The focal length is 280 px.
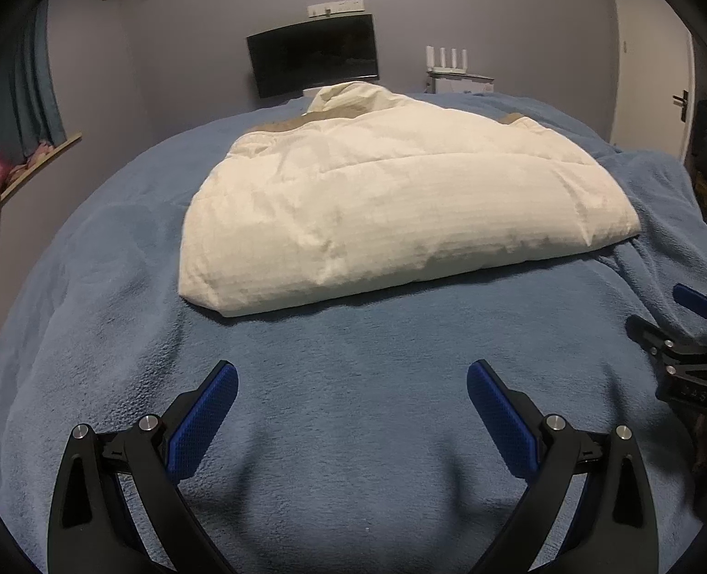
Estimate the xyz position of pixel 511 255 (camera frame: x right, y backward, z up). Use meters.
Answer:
(0.134, -0.213, 0.027)

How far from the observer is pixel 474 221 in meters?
0.205

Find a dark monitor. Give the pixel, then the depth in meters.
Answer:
(315, 54), 1.200 meters

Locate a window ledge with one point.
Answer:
(37, 164)

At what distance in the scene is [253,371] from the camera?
0.182 meters

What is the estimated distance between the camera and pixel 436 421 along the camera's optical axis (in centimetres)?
14.7

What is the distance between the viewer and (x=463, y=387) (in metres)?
0.159

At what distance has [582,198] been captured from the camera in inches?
8.45

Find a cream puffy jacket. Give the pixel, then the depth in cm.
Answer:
(390, 192), 20.9 cm

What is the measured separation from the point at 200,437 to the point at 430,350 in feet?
0.488

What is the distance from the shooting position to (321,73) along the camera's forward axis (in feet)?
4.223

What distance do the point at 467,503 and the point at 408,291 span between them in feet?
0.521

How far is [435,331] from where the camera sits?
0.630 ft

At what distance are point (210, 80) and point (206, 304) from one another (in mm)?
2012

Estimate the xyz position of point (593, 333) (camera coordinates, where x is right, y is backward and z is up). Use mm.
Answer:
(192, -163, -38)

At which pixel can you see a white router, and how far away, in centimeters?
[448,70], 122.2 centimeters

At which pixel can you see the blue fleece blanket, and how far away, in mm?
(344, 389), 169 mm

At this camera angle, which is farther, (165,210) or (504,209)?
(165,210)

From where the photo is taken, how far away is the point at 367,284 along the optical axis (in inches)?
8.31

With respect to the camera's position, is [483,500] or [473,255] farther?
[473,255]

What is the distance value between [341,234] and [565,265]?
216mm

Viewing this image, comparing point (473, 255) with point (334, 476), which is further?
point (473, 255)
